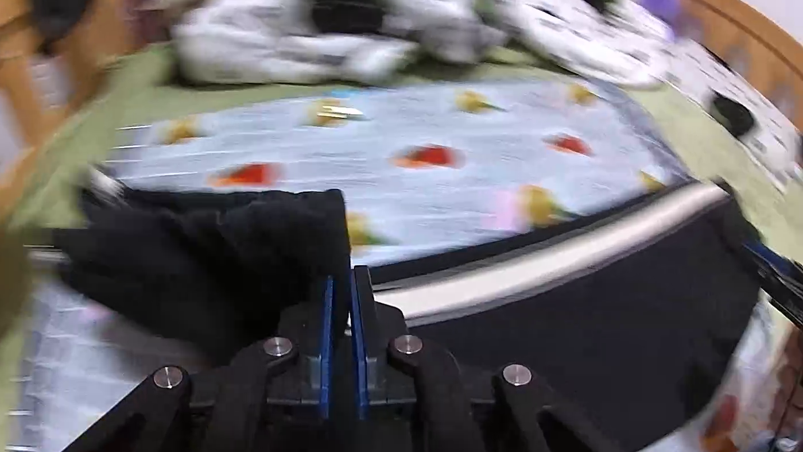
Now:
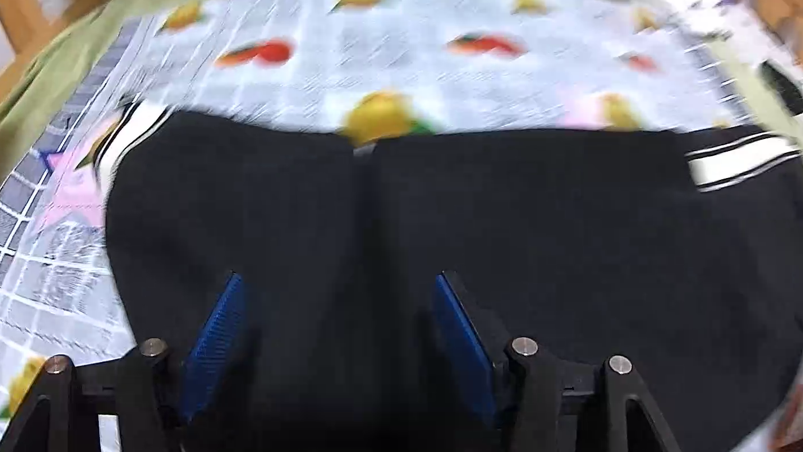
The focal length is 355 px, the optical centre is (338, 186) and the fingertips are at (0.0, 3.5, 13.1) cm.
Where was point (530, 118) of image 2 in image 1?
[462, 223]
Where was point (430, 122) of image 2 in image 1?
[384, 238]
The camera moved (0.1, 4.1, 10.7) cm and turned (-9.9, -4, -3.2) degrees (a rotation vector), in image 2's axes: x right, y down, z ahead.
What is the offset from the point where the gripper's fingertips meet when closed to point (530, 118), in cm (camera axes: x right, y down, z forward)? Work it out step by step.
Match in image 1: (462, 223)
Lens distortion: too large to triangulate
Depth by eye ≈ 26.3 cm
Right of the camera ≈ 16.1 cm
Down from the camera ≈ -5.8 cm
From the fingertips = (right, down, depth) - fingertips = (16.1, -5.8, 26.3) - (0.0, 3.5, 13.1) = (16.1, -9.3, 13.2) cm
Would the fingertips close on that exact spot? no
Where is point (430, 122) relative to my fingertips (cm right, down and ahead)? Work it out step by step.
Match in image 1: (384, 238)
Lens distortion: small
With the camera's turn undone = (384, 238) rotated by (9.9, 4, 3.2) degrees = (408, 180)
Parallax in y = 180 - 122 = 58 px
Pixels from centre = 180 - 186 = -6 px
Depth = (focal length * move down - pixels from centre * move ahead) / parallax = (355 * 4.1 - (-6) * 10.7) / 58 = (1455.5 - (-64.2)) / 58 = 1519.7 / 58 = 26.2 cm
Right of the camera ≈ 7.0 cm
Down from the camera ≈ -4.9 cm
From the fingertips = (right, down, depth) - fingertips = (7.0, -4.9, 26.2) - (0.0, 3.5, 13.1) = (7.0, -8.4, 13.1) cm
Would the fingertips close on that exact spot? no
